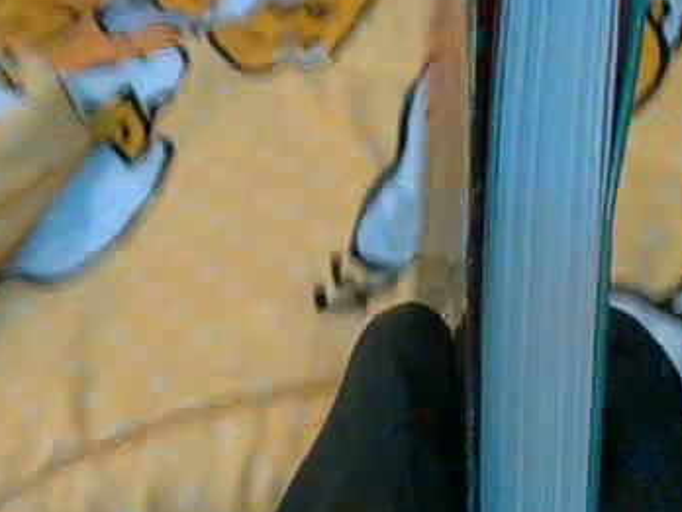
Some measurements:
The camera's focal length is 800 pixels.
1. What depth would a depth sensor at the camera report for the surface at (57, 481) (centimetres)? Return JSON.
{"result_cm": 32.9}
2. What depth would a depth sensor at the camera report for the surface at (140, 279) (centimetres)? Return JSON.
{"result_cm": 40.9}
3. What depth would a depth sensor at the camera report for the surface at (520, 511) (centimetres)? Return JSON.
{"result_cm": 6.2}
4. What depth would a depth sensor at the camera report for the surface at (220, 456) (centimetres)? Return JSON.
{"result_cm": 31.7}
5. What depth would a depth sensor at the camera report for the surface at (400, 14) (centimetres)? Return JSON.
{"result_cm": 53.8}
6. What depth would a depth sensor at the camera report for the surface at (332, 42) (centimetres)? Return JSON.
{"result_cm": 53.8}
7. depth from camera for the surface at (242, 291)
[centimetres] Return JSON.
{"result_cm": 37.6}
